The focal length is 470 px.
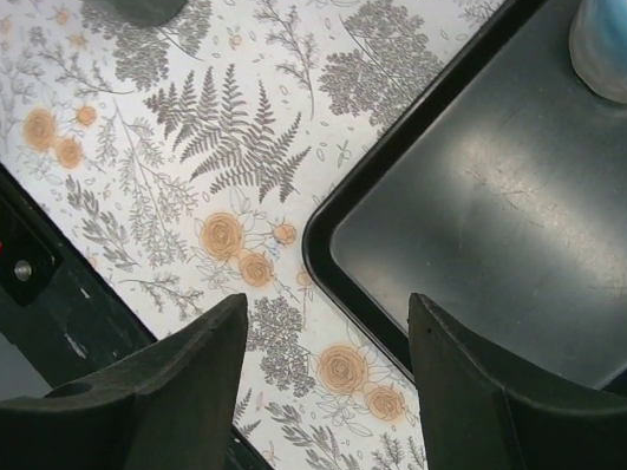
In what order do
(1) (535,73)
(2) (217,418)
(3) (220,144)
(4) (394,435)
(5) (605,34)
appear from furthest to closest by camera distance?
(3) (220,144) > (4) (394,435) > (1) (535,73) > (5) (605,34) > (2) (217,418)

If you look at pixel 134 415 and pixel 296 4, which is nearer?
pixel 134 415

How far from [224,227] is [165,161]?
3.14 inches

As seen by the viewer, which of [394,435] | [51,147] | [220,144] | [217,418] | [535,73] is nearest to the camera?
[217,418]

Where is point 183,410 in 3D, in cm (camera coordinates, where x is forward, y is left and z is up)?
(8.7, 2.4, -3.3)

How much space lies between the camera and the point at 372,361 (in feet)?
1.166

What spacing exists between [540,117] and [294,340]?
24.5 centimetres

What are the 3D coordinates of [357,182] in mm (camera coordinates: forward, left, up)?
(335, -32, 38)

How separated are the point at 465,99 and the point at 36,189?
399 millimetres

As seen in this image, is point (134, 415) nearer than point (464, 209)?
Yes

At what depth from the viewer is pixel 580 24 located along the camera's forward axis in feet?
0.877

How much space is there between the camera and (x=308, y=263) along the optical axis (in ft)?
1.126

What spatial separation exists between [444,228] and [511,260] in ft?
0.168

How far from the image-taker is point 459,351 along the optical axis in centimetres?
9.3

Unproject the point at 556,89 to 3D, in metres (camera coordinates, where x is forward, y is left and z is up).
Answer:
(0.304, -0.163, 0.098)

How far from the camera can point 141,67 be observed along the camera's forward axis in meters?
0.408

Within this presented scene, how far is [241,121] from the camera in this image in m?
0.380

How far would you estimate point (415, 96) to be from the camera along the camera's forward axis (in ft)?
1.100

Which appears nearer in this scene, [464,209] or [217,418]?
[217,418]

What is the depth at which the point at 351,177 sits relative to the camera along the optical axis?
33.0 cm

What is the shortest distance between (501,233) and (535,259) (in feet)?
0.095

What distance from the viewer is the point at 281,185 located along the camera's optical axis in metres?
0.372

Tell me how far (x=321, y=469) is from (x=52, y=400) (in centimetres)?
35.4
